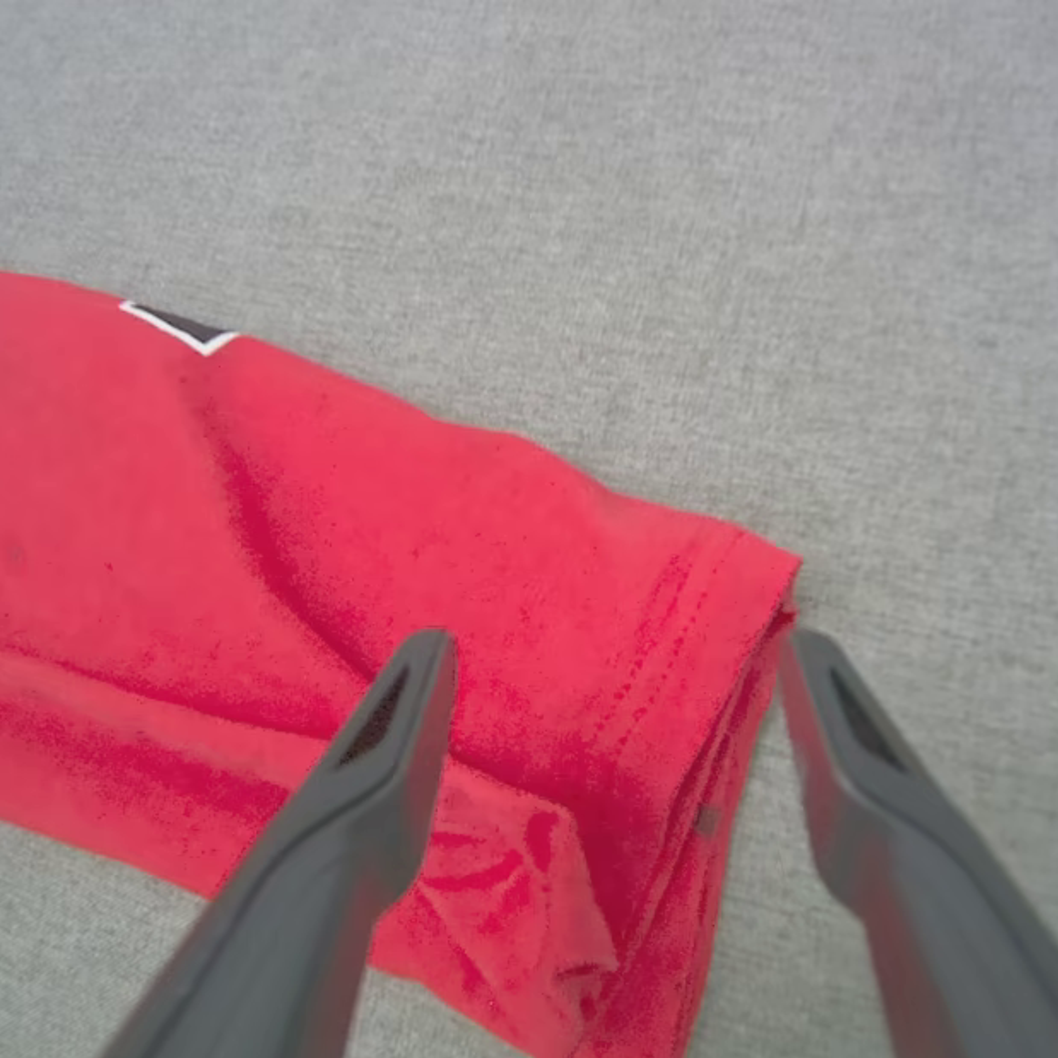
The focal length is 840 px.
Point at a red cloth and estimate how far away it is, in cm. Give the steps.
Pixel: (118, 546)
Opposite edges: (15, 822), (215, 331)
Size in pixels = √((215 − 15)² + (822 − 331)²) = 530 px
True size ≈ 12.3 cm
Depth = focal length × true size / size in pixels = 840 × 12.3 / 530 = 19.5 cm
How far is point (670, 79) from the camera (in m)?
0.224
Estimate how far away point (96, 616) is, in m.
0.182
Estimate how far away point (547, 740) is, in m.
0.157
